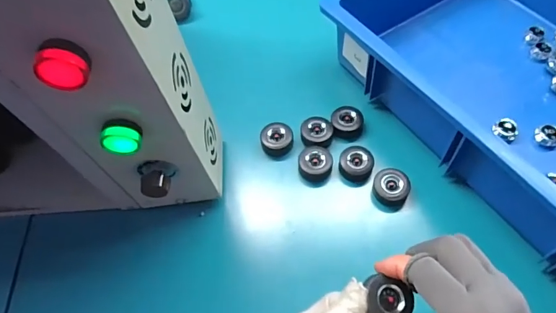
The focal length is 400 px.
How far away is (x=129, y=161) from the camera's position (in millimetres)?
354

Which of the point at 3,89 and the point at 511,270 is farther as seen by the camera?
the point at 511,270

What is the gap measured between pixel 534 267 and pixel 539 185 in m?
0.106

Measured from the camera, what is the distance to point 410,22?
0.536 meters

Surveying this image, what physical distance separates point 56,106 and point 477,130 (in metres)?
0.340

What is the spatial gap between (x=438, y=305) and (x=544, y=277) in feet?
0.627

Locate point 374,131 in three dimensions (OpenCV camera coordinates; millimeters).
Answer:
(118, -30, 484)

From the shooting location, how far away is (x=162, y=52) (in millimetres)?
289

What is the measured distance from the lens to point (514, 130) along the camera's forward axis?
43.2 cm

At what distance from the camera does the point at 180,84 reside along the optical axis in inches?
12.76

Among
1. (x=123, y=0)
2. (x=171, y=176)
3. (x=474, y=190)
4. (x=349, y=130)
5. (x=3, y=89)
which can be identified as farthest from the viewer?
(x=349, y=130)

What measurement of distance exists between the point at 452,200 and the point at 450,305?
0.204 m

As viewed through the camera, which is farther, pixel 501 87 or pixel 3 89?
pixel 501 87

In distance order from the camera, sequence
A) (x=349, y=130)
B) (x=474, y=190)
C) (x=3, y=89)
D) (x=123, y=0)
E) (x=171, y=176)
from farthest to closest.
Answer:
(x=349, y=130) → (x=474, y=190) → (x=171, y=176) → (x=3, y=89) → (x=123, y=0)

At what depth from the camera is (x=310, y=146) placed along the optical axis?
0.454 meters

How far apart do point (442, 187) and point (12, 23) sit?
403 mm

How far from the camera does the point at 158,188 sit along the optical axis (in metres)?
0.360

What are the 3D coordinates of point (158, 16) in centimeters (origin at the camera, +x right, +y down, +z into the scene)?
(-8.4, -9.9, 28.7)

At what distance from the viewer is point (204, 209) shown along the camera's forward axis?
1.472 feet

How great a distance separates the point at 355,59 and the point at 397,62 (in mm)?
87

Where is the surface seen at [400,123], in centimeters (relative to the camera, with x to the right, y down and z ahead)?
(14.5, -3.9, 47.2)

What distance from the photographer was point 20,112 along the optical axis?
289 millimetres
